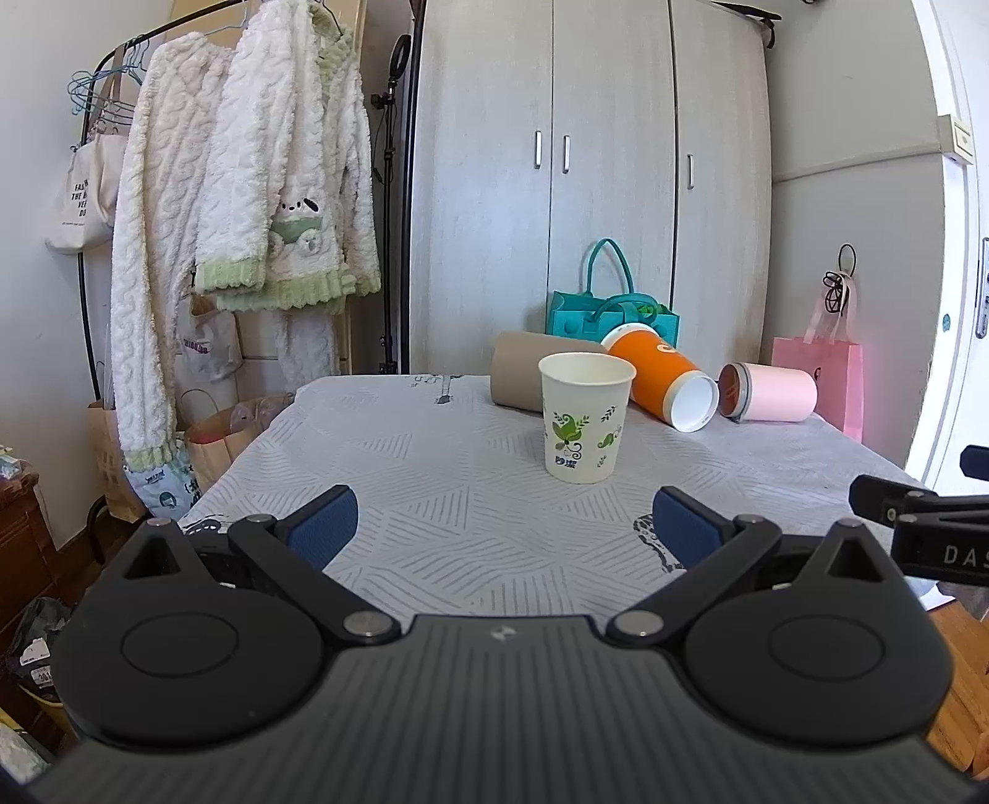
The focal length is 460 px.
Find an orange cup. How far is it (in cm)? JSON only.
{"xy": [671, 386], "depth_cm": 40.9}
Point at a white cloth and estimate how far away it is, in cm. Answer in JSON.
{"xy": [162, 174], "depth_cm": 66.2}
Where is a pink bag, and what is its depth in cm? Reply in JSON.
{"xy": [832, 361], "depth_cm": 85.9}
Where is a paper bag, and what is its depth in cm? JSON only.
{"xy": [125, 503], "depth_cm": 94.8}
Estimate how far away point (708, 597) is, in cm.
6.4
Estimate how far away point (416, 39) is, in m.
0.742
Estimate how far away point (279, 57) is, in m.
0.565
